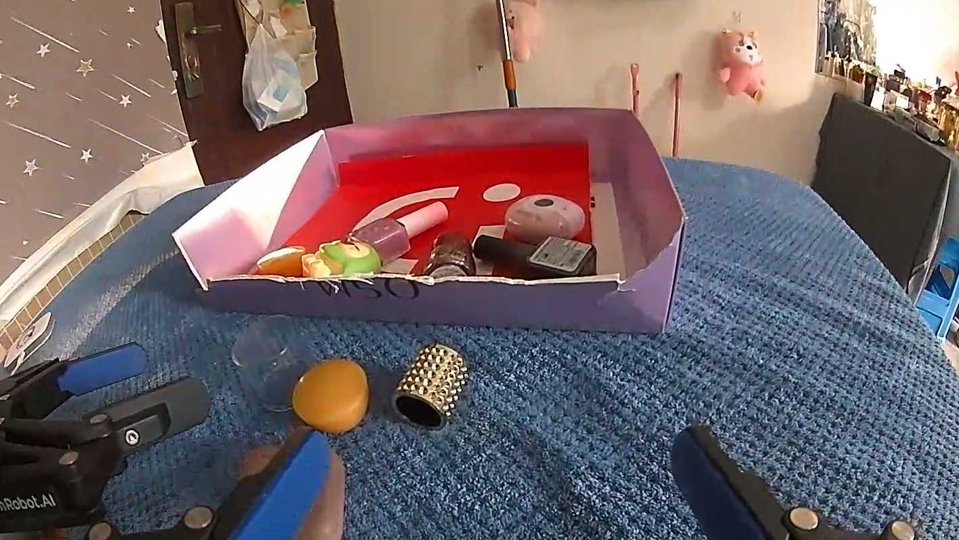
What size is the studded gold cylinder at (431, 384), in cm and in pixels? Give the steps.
True size: about 3.8 cm
Opposite edges: (412, 423), (450, 347)
Apparent size = sqrt((450 - 412)^2 + (423 - 347)^2) = 85 px
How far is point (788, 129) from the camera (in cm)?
112.8
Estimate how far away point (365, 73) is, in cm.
133.2
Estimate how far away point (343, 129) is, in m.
0.381
